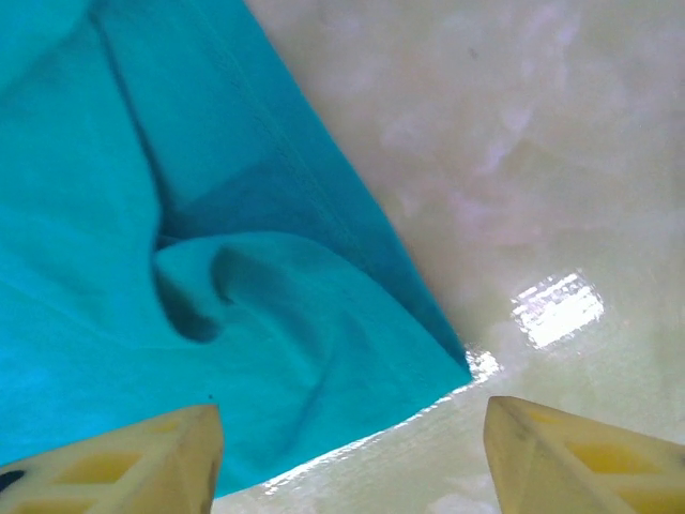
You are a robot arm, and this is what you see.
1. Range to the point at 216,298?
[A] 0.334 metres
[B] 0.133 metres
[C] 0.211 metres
[B]
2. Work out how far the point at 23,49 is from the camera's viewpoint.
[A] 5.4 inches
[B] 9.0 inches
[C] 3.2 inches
[A]
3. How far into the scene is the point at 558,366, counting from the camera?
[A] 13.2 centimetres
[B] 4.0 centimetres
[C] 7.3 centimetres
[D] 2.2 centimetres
[A]
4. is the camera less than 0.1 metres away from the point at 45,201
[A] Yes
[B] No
[B]
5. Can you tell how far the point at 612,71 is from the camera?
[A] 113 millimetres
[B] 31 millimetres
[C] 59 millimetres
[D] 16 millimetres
[A]
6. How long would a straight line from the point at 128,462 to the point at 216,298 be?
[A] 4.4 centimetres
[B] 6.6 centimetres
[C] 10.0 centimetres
[B]
